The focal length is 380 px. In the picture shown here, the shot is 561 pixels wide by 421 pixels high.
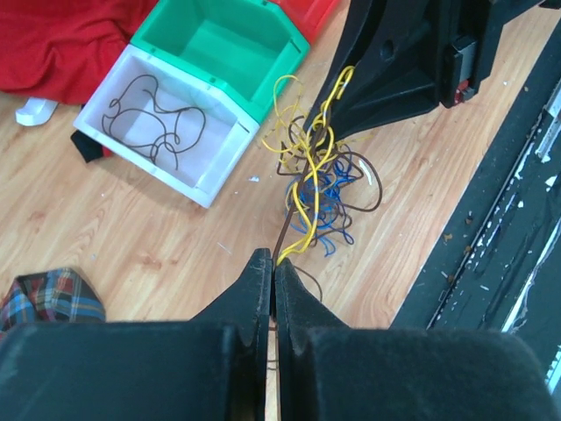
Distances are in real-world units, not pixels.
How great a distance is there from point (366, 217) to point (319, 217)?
0.184 ft

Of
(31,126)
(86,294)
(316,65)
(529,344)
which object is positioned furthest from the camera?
(31,126)

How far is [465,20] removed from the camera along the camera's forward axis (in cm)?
18.2

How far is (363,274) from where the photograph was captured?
0.44 metres

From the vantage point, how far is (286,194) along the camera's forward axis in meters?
0.47

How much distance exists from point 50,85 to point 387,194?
45.7cm

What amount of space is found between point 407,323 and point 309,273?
12.2cm

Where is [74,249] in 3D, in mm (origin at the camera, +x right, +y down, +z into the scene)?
(-271, 51, 491)

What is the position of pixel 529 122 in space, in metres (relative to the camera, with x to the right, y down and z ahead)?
(0.297, -0.105, 0.452)

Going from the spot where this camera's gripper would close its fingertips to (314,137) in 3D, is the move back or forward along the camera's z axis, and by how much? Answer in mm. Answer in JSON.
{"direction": "forward", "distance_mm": 86}

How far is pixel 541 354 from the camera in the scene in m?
0.39

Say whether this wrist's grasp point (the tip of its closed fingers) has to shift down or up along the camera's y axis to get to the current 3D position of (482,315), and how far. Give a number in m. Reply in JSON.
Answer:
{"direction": "down", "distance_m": 0.094}

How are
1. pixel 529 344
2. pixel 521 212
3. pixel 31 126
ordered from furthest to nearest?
1. pixel 31 126
2. pixel 521 212
3. pixel 529 344

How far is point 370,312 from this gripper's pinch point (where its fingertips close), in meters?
0.31

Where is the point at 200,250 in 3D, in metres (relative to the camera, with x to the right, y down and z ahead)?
(-0.100, 0.050, 0.468)

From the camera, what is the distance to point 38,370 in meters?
0.03

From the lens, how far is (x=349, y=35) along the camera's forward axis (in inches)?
8.05

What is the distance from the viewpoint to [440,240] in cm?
43.8

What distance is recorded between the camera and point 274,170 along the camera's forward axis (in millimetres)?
478

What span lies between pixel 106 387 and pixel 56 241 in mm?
546

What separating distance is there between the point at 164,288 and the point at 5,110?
0.38 meters

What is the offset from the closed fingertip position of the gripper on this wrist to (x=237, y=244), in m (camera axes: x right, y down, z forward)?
(-0.049, 0.021, 0.315)

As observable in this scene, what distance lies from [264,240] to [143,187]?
0.586ft

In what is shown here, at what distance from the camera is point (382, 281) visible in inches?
17.04

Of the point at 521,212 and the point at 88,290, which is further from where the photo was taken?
the point at 88,290

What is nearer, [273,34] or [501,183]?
[501,183]

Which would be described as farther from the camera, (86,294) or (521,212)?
(86,294)
